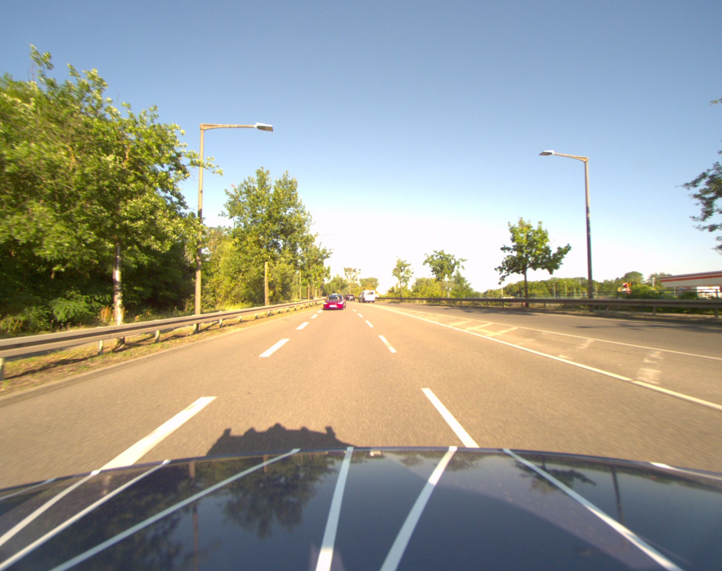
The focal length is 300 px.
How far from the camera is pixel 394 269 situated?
4582cm

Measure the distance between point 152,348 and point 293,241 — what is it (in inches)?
485

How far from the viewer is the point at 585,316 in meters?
16.0

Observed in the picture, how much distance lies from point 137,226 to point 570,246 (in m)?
22.8

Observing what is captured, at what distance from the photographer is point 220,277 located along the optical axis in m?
29.3

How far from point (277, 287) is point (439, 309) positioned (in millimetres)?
23660

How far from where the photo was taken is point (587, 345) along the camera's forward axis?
341 inches

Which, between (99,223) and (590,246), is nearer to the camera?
(99,223)

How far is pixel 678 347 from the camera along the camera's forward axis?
26.7ft

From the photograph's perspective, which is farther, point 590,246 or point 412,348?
point 590,246

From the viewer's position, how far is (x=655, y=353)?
7.46m

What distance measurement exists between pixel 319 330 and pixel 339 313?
10602 millimetres

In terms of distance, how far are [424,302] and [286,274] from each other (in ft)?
59.7

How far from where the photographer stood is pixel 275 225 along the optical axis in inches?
732

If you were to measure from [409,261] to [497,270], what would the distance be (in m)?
20.7

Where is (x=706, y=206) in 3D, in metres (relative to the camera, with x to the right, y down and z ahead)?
(12.65, -2.87, 11.74)

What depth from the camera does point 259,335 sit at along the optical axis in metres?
12.6

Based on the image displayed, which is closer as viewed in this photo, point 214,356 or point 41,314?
point 214,356

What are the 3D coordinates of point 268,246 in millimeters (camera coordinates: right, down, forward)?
(-6071, -2557, 19817)

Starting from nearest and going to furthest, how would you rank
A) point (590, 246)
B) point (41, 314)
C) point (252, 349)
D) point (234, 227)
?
point (252, 349) < point (41, 314) < point (590, 246) < point (234, 227)

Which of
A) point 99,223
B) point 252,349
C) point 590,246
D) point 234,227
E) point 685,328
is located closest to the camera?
point 99,223

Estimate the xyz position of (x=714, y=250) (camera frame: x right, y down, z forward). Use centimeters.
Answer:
(1386, -134, 1250)

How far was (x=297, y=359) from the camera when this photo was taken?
306 inches
